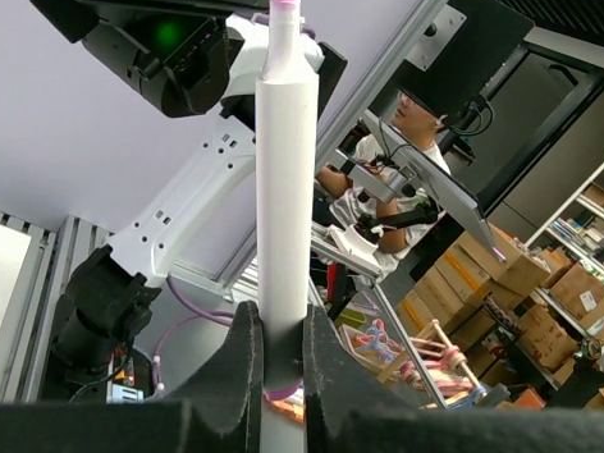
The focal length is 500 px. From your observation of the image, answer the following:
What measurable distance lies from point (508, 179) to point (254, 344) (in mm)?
5210

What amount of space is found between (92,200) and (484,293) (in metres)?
3.457

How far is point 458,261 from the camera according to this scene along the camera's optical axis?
403.1 centimetres

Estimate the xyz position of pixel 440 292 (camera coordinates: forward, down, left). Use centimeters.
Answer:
(403.1, 53.7, -112.5)

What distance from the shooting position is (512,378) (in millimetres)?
3890

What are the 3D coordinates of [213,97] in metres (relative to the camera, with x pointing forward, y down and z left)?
(0.299, -0.076, 0.053)

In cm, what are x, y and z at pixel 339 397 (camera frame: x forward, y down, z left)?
(7.9, 2.7, -0.6)

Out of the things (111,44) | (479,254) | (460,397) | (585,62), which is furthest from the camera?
(585,62)

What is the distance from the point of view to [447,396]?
2.188 metres

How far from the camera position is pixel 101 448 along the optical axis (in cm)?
3.6

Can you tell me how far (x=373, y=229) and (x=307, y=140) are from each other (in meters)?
1.476

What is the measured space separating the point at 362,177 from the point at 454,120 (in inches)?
7.87

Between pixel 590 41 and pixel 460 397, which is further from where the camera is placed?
pixel 590 41

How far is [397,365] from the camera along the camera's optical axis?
7.719 feet

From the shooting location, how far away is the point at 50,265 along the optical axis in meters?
0.711

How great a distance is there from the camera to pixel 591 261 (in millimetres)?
3916

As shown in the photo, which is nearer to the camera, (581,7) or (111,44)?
(111,44)

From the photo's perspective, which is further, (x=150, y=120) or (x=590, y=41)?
(x=590, y=41)

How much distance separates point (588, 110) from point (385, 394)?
17.601 ft

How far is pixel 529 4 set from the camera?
4.935 m

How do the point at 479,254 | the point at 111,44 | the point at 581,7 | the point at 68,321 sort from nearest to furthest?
the point at 111,44 → the point at 68,321 → the point at 479,254 → the point at 581,7

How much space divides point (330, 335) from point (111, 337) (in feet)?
1.579

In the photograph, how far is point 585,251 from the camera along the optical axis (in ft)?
13.242
